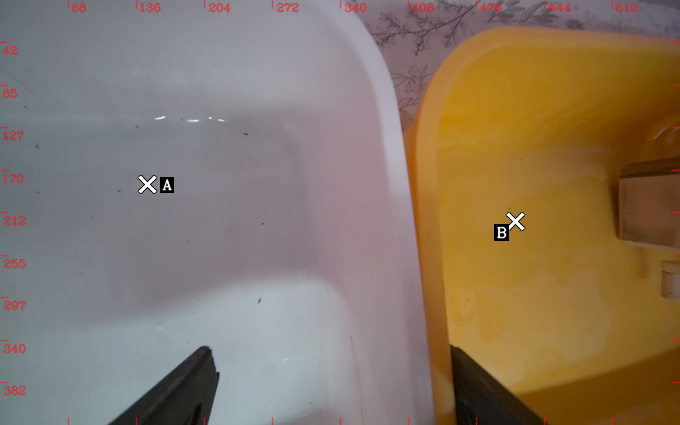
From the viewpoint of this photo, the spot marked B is 167 mm away.
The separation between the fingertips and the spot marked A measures 122 mm.
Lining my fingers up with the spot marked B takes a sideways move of 129 mm right.
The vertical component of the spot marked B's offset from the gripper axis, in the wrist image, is 11 mm up.
